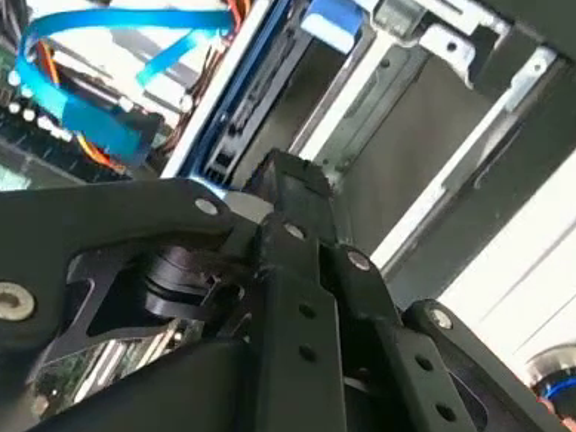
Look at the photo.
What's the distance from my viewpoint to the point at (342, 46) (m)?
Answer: 0.178
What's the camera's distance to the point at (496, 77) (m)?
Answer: 0.178
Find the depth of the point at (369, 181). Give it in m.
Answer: 0.327
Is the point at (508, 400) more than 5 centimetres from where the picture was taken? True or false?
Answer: True.
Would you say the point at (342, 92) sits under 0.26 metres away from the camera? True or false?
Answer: True.
